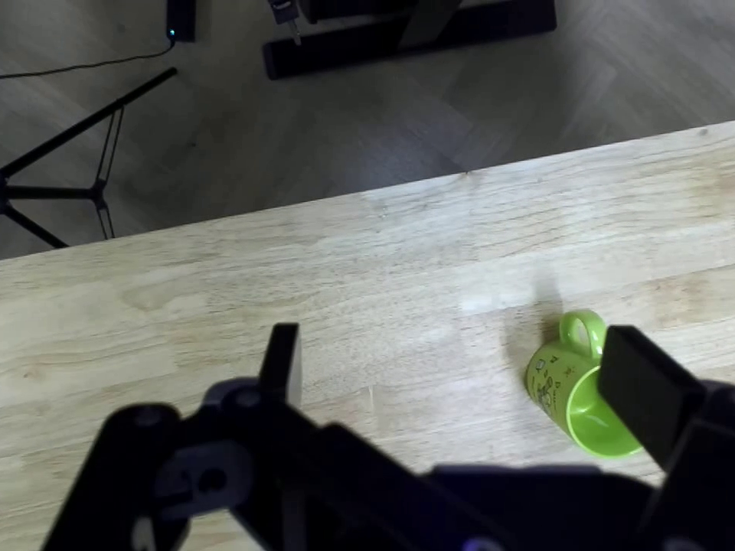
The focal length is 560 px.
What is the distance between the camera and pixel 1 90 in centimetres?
113.3

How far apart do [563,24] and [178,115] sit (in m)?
0.830

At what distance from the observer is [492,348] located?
0.561m

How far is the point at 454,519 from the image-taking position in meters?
0.074

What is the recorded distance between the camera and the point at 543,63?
1.205 meters

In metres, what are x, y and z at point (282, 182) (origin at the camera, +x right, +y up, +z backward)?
(-0.183, 0.199, -1.197)

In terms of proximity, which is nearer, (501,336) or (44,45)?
(501,336)

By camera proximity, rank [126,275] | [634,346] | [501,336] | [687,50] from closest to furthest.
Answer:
1. [634,346]
2. [126,275]
3. [501,336]
4. [687,50]

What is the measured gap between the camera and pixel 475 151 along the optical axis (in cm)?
122.0

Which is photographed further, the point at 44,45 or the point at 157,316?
the point at 44,45

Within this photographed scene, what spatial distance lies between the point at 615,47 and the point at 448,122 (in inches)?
15.27

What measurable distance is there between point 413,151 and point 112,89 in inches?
25.23

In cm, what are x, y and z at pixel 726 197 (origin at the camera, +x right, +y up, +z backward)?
(34.8, 7.6, -55.9)

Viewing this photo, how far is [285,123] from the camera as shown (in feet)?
3.870

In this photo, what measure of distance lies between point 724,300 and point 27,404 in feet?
2.273

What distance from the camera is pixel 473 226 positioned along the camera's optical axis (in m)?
0.543

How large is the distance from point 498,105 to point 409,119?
19.1 cm

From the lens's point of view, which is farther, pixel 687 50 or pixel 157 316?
pixel 687 50

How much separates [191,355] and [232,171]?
0.723 m

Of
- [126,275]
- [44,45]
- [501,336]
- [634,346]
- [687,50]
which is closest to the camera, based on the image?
[634,346]

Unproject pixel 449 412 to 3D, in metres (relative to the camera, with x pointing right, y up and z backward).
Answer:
(0.082, -0.138, -0.566)

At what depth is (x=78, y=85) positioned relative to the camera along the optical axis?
1143 mm

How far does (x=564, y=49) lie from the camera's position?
3.950 feet
